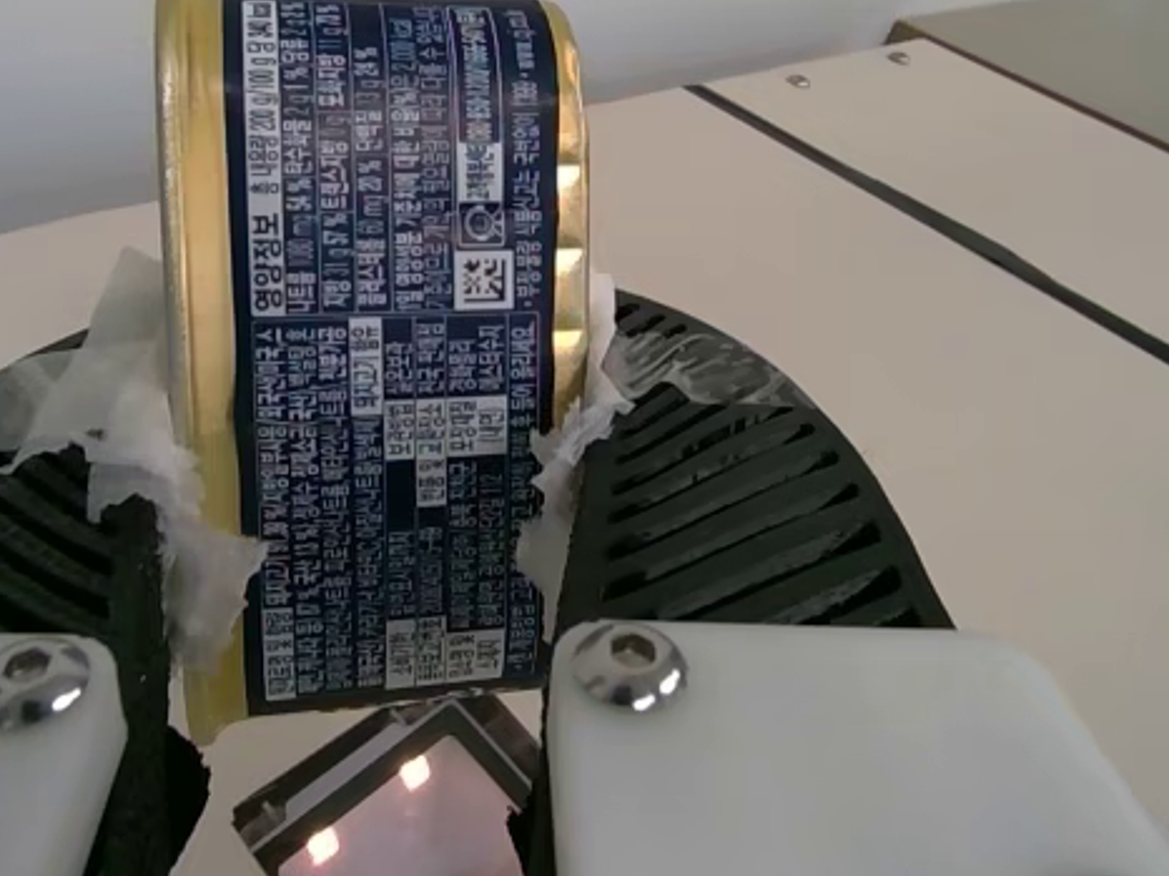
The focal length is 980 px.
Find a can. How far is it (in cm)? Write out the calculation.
Pixel: (375, 151)
Opposite edges: (172, 354), (586, 337)
Span in the image = sqrt((586 - 172)**2 + (354 - 337)**2) = 414 px
True span ~ 4.5 cm
Depth = focal length * true span / span in the image = 980 * 4.5 / 414 = 10.7 cm
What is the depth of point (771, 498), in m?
0.092
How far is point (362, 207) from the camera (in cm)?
10.3
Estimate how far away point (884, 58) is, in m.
0.624
